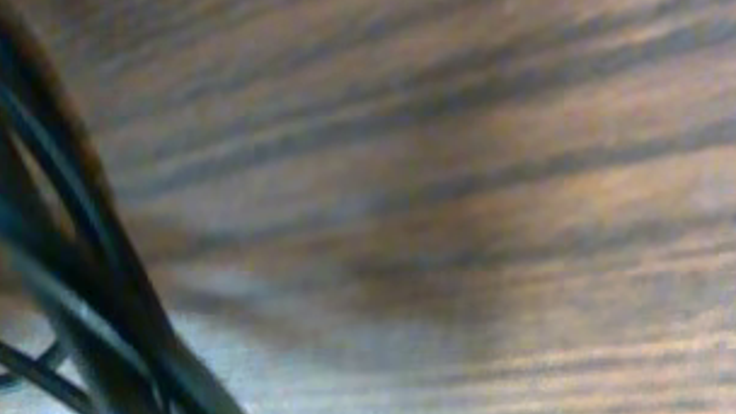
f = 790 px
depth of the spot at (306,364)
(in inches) 4.5in
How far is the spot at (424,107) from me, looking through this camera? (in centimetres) 9.5cm
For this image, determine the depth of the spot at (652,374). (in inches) 3.8in
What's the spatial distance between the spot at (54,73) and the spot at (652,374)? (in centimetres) 9.0cm
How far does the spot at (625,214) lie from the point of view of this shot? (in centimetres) 9.1cm
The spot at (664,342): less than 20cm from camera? Yes
